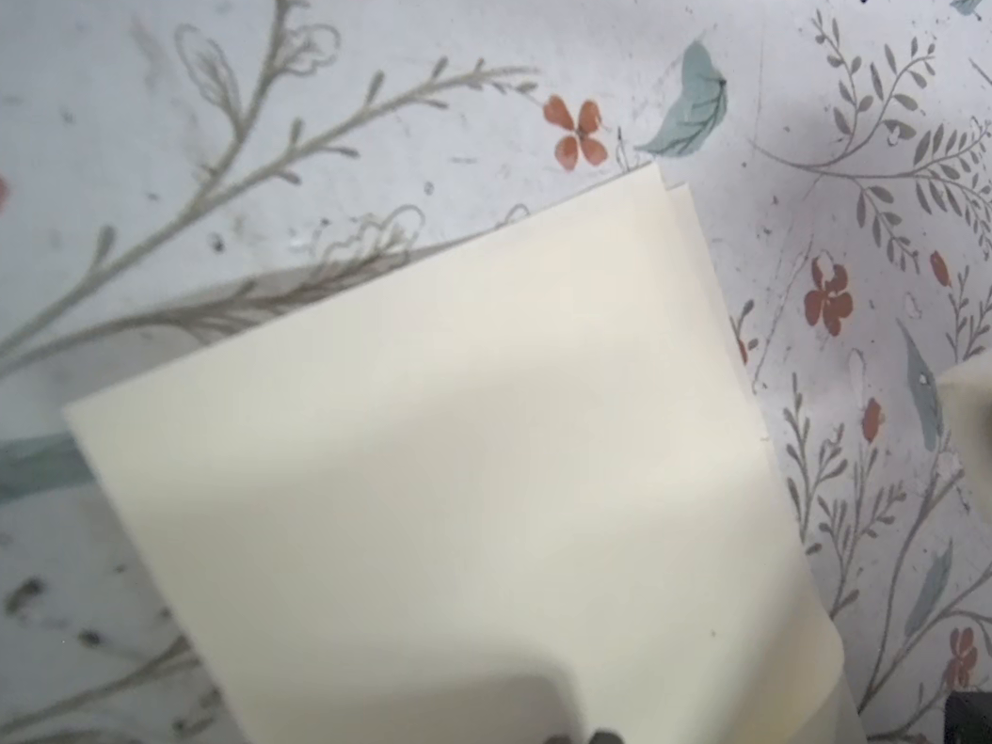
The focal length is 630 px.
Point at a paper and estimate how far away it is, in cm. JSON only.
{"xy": [456, 514], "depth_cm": 9.0}
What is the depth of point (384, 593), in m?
0.084
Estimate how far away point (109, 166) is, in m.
0.072
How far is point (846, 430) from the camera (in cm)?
14.2
